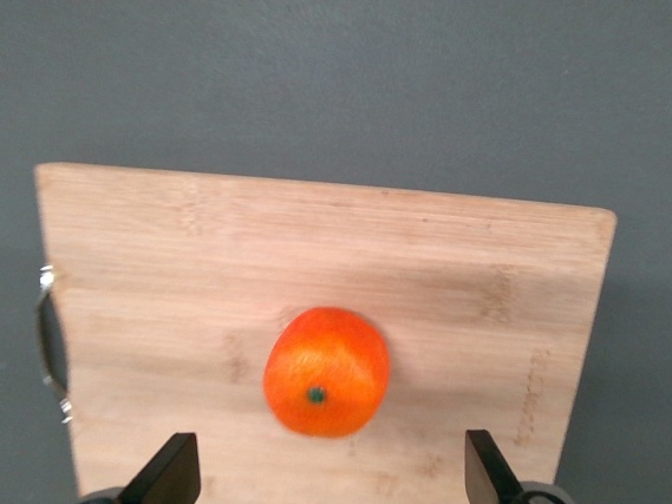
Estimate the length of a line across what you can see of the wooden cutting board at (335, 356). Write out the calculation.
Physical size ≈ 32.6 cm
Opposite edges: (63, 331), (578, 380)
Apparent size = √((578 - 63)² + (380 - 331)²) = 517 px
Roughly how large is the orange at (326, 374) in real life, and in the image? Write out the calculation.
Physical size ≈ 6.9 cm
Opposite edges: (307, 434), (348, 311)
Apparent size = √((348 - 307)² + (434 - 311)²) = 130 px
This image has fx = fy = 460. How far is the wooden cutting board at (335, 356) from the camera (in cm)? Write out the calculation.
Distance = focal length × physical size / apparent size = 460 × 32.6 / 517 = 29.0 cm
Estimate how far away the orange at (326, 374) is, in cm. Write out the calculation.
Distance = focal length × physical size / apparent size = 460 × 6.9 / 130 = 24.4 cm
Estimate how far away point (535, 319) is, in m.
0.268
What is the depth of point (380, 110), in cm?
25.5
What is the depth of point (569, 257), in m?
0.258
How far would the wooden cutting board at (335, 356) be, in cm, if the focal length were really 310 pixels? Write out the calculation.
Distance = focal length × physical size / apparent size = 310 × 32.6 / 517 = 19.5 cm
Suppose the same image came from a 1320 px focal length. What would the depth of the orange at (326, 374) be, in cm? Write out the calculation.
Distance = focal length × physical size / apparent size = 1320 × 6.9 / 130 = 70.1 cm
